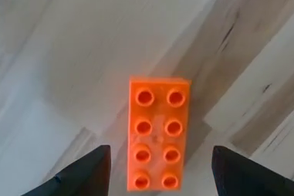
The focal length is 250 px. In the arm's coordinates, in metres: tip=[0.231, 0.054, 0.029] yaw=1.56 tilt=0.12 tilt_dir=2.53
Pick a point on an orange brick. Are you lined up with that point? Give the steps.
Orange brick: pixel (157, 135)
Where the gripper would land: (158, 137)
Gap right in the picture ~ 0.000 m
Gap up in the picture ~ 0.002 m
Picture right, in the arm's axes = (cos(yaw), sin(yaw)) = (cos(1.56), sin(1.56)) = (0.011, 1.000)
Picture up, in the arm's axes = (-sin(yaw), cos(yaw)) = (-1.000, 0.011)
Move = gap right * picture right + gap up * picture up = 0.000 * (0.011, 1.000) + 0.002 * (-1.000, 0.011) = (-0.002, 0.000) m
New position = tip + move = (0.231, 0.054) + (-0.002, 0.000) = (0.229, 0.054) m
Distance to move = sqrt((-0.002)**2 + 0.000**2) = 0.002 m
Lined up (within 0.02 m)? 0.002 < 0.02, so yes
